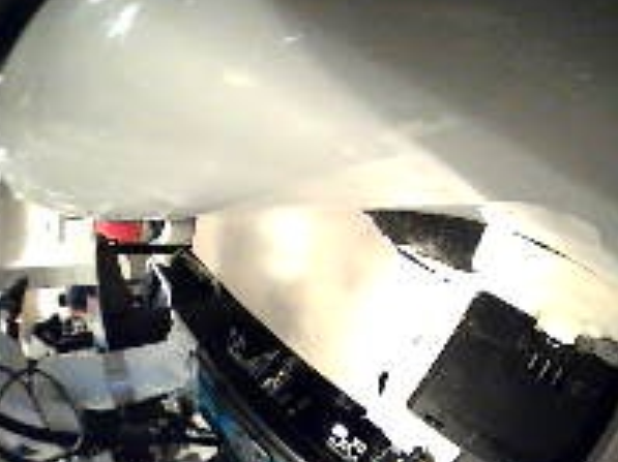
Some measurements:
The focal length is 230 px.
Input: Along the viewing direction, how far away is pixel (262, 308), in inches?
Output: Roughly 13.5 inches.
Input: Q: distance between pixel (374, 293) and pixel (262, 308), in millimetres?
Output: The distance is about 187 millimetres.
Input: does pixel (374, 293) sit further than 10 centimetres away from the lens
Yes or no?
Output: yes
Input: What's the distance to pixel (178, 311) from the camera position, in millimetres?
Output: Approximately 450 millimetres.
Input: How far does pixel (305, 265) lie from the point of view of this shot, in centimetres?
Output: Close to 29.3 centimetres.
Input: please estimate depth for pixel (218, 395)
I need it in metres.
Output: Its depth is about 0.326 metres.
